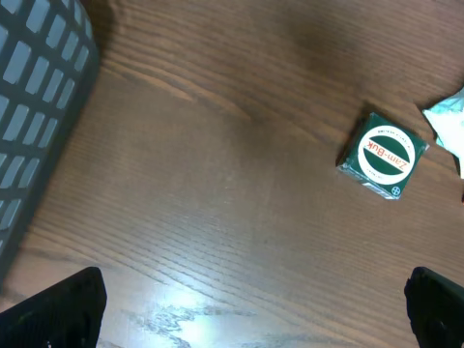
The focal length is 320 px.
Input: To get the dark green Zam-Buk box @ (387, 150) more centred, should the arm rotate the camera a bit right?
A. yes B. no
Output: A
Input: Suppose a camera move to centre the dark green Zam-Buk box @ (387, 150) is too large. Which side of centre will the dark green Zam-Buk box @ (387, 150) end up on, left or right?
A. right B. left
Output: B
